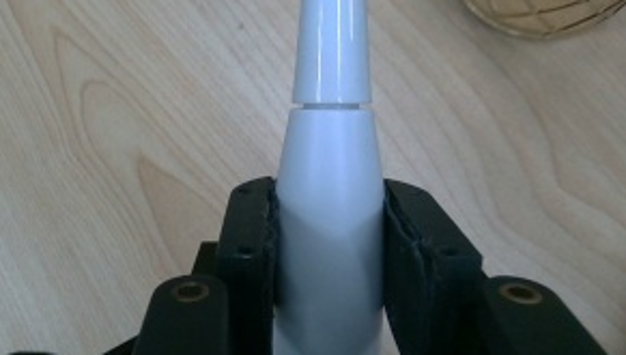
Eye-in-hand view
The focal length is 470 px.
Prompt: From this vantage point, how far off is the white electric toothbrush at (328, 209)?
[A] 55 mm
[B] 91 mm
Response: [B]

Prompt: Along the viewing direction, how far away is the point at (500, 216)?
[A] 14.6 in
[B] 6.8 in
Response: [B]

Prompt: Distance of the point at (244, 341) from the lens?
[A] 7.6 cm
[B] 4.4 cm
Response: [A]

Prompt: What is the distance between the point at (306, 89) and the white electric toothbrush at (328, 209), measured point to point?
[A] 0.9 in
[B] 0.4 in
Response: [A]

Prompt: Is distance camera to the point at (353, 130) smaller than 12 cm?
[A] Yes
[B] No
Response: [A]

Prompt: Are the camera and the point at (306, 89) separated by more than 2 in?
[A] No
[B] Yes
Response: [B]

